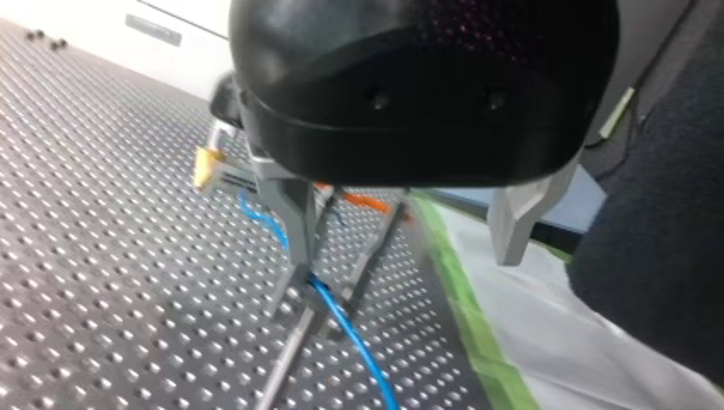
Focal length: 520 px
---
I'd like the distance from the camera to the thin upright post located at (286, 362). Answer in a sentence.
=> The range from the camera to the thin upright post located at (286, 362) is 209 millimeters.
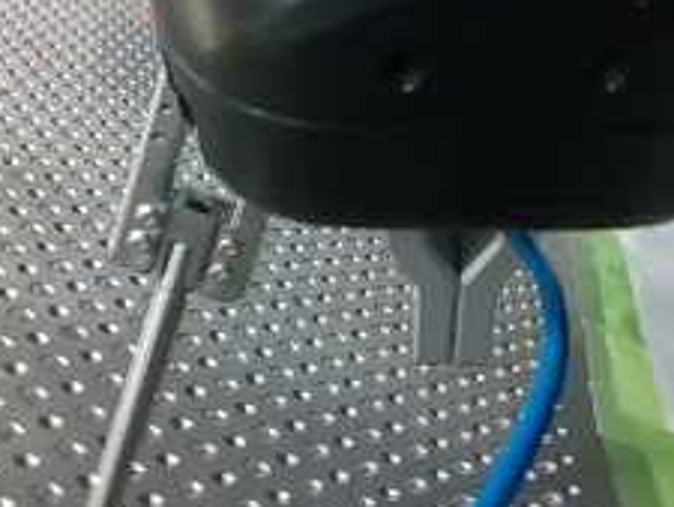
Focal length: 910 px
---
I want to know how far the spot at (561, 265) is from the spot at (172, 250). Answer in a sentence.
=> The 3D distance between the spot at (561, 265) and the spot at (172, 250) comes to 407 millimeters.
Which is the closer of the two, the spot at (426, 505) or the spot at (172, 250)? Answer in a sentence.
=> Looking at the spot at (426, 505) and the spot at (172, 250), the camera sits closer to the spot at (172, 250).
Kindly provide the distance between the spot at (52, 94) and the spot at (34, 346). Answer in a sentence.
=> From the spot at (52, 94) to the spot at (34, 346) it is 230 millimeters.
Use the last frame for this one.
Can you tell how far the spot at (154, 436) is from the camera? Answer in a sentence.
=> In camera coordinates, the spot at (154, 436) has a depth of 324 millimeters.
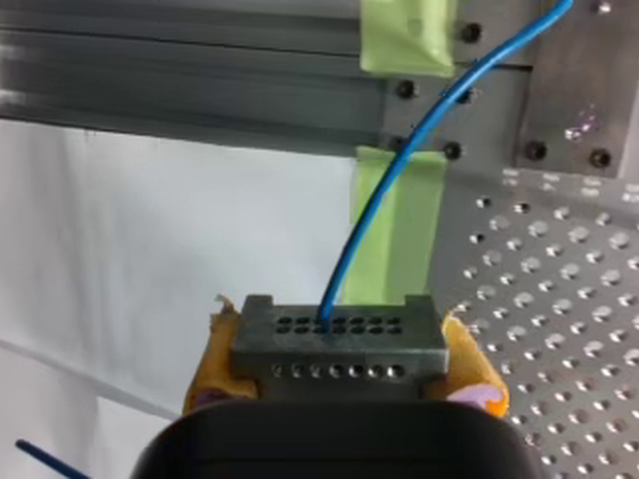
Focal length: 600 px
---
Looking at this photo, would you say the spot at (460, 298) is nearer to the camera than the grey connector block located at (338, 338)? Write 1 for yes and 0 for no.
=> 0
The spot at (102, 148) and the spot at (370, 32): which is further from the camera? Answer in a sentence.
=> Measured from the camera, the farther of the spot at (102, 148) and the spot at (370, 32) is the spot at (102, 148).
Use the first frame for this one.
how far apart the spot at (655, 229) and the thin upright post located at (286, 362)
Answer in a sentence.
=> The spot at (655, 229) and the thin upright post located at (286, 362) are 708 millimeters apart.
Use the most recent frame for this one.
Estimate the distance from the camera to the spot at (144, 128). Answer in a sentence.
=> In camera coordinates, the spot at (144, 128) has a depth of 395 millimeters.
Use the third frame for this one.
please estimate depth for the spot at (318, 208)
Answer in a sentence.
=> Relative to the camera, the spot at (318, 208) sits at a depth of 361 millimeters.
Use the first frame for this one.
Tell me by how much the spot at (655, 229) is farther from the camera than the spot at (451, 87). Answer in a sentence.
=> The additional distance from the camera to the spot at (655, 229), beyond the spot at (451, 87), is 669 millimeters.
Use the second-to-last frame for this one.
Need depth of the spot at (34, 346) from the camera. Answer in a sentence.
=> The distance from the camera to the spot at (34, 346) is 338 millimeters.
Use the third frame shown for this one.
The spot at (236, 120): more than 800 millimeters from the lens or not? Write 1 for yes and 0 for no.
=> 0
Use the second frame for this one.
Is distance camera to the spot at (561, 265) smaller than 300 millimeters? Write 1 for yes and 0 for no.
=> 0
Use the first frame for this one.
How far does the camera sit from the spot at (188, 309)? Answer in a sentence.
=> The distance between the camera and the spot at (188, 309) comes out to 345 millimeters.
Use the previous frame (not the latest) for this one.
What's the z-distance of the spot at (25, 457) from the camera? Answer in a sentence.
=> From the lens, the spot at (25, 457) is about 293 millimeters away.
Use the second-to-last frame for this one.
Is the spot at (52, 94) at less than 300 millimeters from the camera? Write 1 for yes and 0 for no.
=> 0
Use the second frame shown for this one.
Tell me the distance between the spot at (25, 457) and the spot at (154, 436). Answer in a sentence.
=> Between the spot at (25, 457) and the spot at (154, 436), the distance is 46 millimeters.
